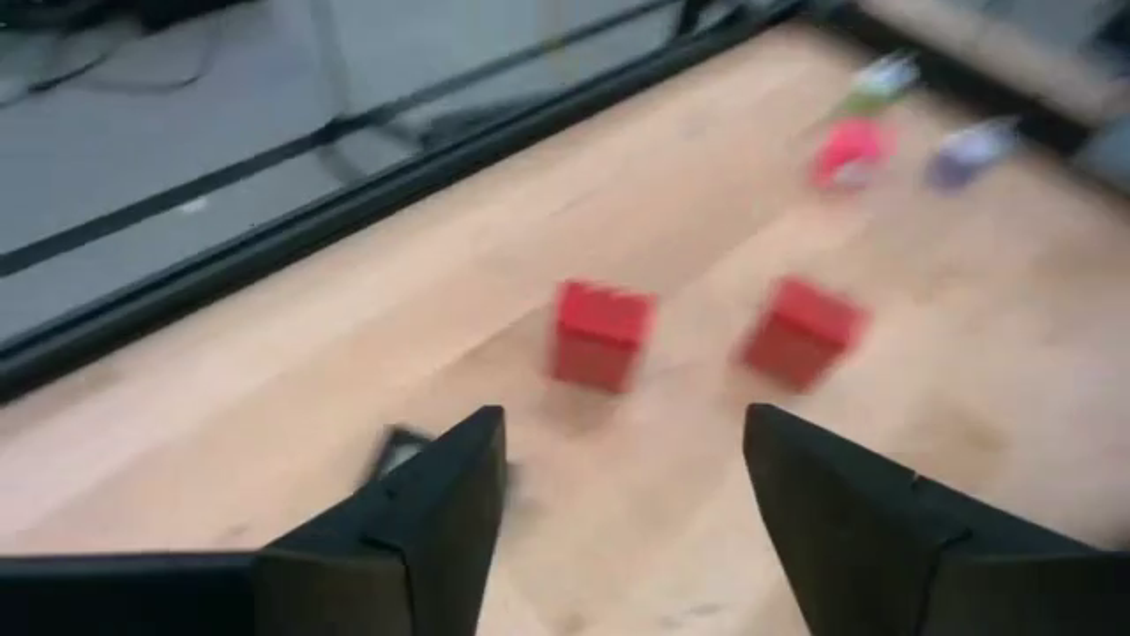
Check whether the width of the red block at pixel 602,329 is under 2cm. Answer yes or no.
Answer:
no
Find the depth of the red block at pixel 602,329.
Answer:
I'd say 26.5cm.
